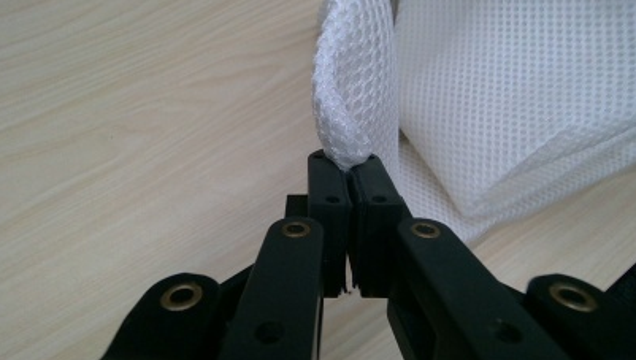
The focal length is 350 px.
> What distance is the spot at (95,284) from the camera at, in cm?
18.7 cm
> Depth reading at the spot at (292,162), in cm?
22.2 cm
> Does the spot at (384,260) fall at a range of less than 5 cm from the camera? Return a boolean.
false
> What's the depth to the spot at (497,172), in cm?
18.6 cm
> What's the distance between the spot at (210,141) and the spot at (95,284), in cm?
10.4 cm
